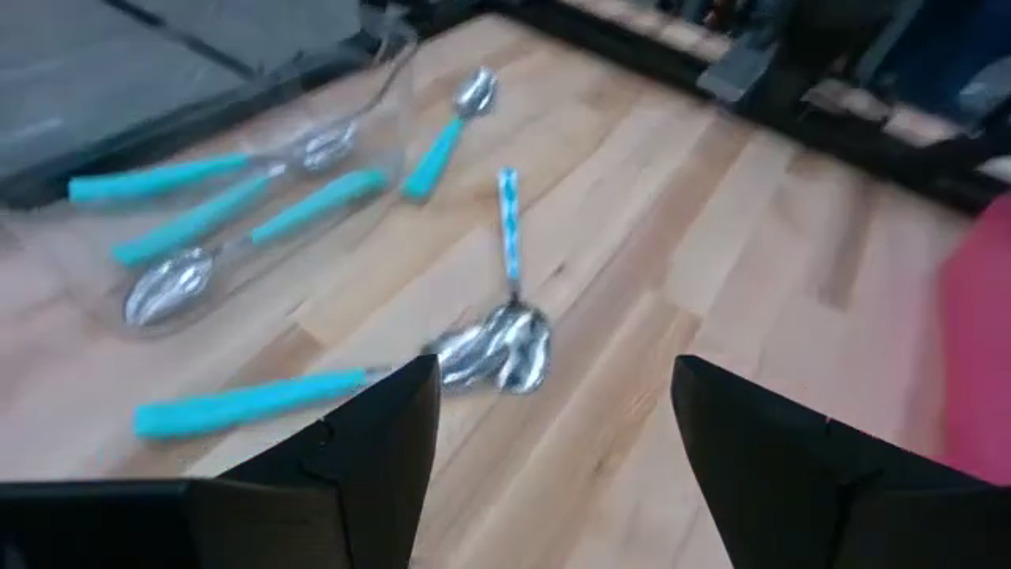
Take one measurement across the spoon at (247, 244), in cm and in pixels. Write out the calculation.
Physical size ≈ 19.1 cm
Opposite edges: (122, 312), (383, 173)
Size in pixels = √((383 − 122)² + (312 − 173)²) = 296 px
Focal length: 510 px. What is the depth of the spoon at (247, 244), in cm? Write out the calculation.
Depth = focal length × physical size / size in pixels = 510 × 19.1 / 296 = 32.9 cm
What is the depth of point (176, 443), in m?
0.257
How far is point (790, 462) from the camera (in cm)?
6.9
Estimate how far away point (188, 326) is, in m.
0.301
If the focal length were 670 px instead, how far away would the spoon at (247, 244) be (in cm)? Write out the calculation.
Depth = focal length × physical size / size in pixels = 670 × 19.1 / 296 = 43.2 cm
